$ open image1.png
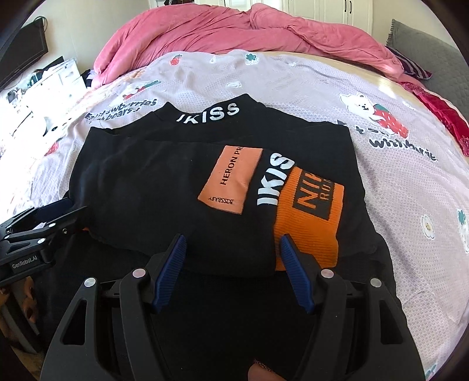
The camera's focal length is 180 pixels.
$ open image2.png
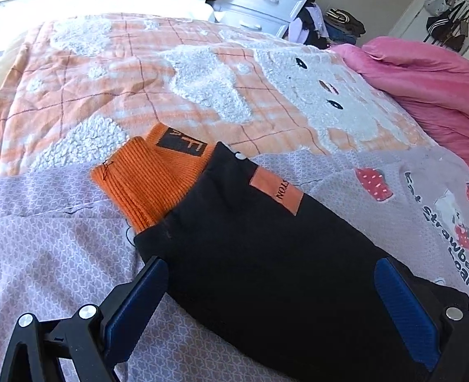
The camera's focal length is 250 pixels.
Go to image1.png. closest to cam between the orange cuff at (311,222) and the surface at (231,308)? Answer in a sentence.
It looks like the surface at (231,308) is nearer.
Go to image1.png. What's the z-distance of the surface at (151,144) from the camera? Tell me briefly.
21.0 cm from the camera.
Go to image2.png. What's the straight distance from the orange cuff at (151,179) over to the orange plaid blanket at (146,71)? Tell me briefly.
Close to 15.1 cm.
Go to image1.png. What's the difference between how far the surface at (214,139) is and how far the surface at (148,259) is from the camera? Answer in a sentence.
It's 8.4 cm farther away.
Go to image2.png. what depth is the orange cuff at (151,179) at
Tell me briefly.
13.9 cm from the camera.
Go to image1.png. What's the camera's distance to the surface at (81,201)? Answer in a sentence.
The depth is 15.2 cm.
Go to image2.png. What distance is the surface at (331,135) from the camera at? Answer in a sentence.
Its depth is about 29.5 cm.
